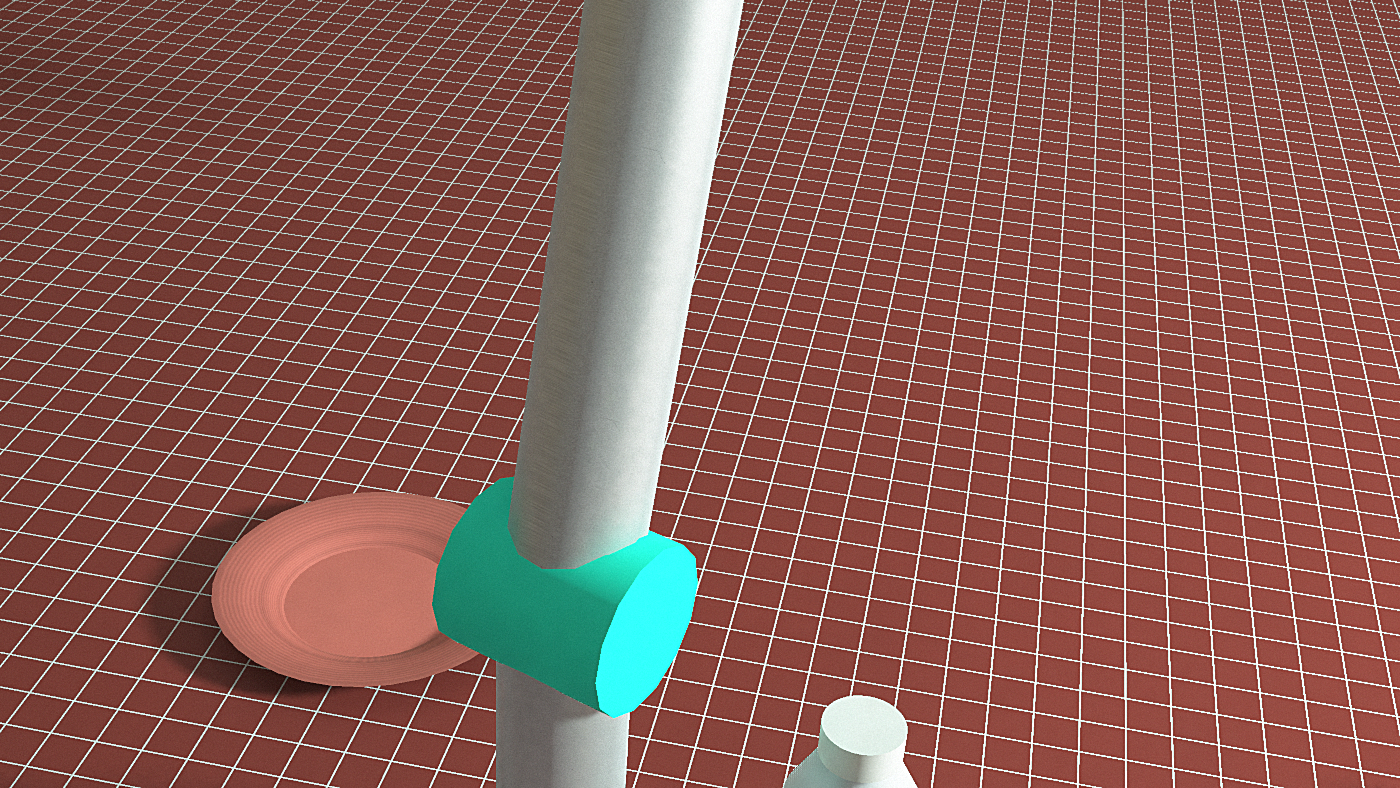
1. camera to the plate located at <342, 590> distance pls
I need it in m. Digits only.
0.857
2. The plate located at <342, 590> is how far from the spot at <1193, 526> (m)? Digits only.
0.438
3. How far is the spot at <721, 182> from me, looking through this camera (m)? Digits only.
1.262
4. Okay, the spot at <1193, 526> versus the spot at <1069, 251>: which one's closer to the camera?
spot at <1193, 526>
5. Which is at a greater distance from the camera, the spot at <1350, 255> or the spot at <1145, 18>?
spot at <1145, 18>
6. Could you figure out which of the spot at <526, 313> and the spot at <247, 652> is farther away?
spot at <526, 313>
